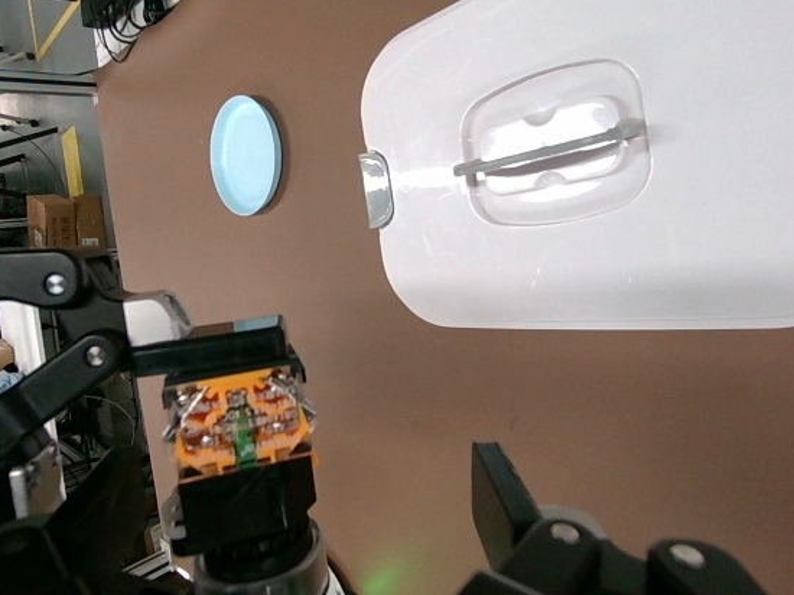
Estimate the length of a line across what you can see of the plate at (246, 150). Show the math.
Actual size ~ 18.2 cm
Edge pixels: (246, 96), (246, 215)
Size in pixels = 215 - 96 = 119 px
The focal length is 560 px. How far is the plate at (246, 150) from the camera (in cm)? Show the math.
Depth = focal length * actual size / size in pixels = 560 * 18.2 / 119 = 85.6 cm
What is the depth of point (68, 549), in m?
0.112
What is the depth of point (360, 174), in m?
0.705
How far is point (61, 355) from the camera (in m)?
0.139
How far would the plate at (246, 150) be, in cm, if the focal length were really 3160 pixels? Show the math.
Depth = focal length * actual size / size in pixels = 3160 * 18.2 / 119 = 483.3 cm
